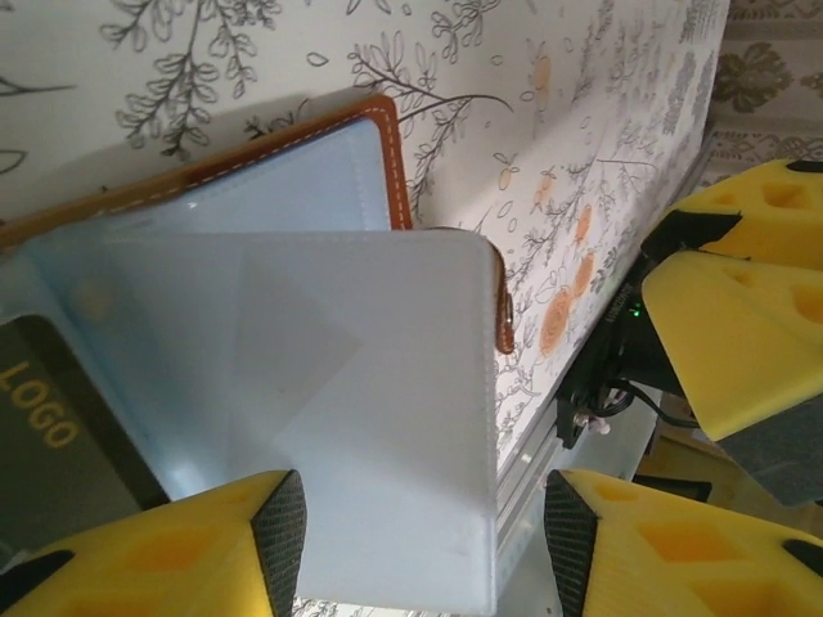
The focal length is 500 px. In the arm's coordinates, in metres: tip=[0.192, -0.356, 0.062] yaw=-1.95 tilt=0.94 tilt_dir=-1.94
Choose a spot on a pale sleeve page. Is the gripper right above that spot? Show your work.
Pale sleeve page: at (361, 426)
Going straight down, the gripper lands at: (425, 492)
Offset right in the image ≈ -0.006 m
Offset up in the image ≈ 0.016 m
Image right, in the arm's axes = (cos(yaw), sin(yaw)) = (cos(-1.95), sin(-1.95)) = (-0.370, -0.929)
Image up, in the arm's axes = (-sin(yaw), cos(yaw)) = (0.929, -0.370)
Move = offset right × image right + offset up × image up = -0.006 × (-0.370, -0.929) + 0.016 × (0.929, -0.370) = (0.017, 0.000) m
Target = tip + move = (0.192, -0.356) + (0.017, 0.000) = (0.209, -0.356) m
Distance to move = √(0.017² + 0.000²) = 0.017 m
Lined up (within 0.02 m)? 0.017 < 0.02, so yes
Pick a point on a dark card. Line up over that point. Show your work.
Dark card: at (52, 438)
Going straight down, the gripper lands at: (425, 492)
Offset right in the image ≈ -0.042 m
Offset up in the image ≈ 0.024 m
Image right, in the arm's axes = (cos(yaw), sin(yaw)) = (cos(-1.95), sin(-1.95)) = (-0.370, -0.929)
Image up, in the arm's axes = (-sin(yaw), cos(yaw)) = (0.929, -0.370)
Move = offset right × image right + offset up × image up = -0.042 × (-0.370, -0.929) + 0.024 × (0.929, -0.370) = (0.038, 0.030) m
Target = tip + move = (0.192, -0.356) + (0.038, 0.030) = (0.230, -0.326) m
Distance to move = √(0.038² + 0.030²) = 0.048 m
Lined up to begin with (within 0.02 m)? 0.048 ≥ 0.02, so no
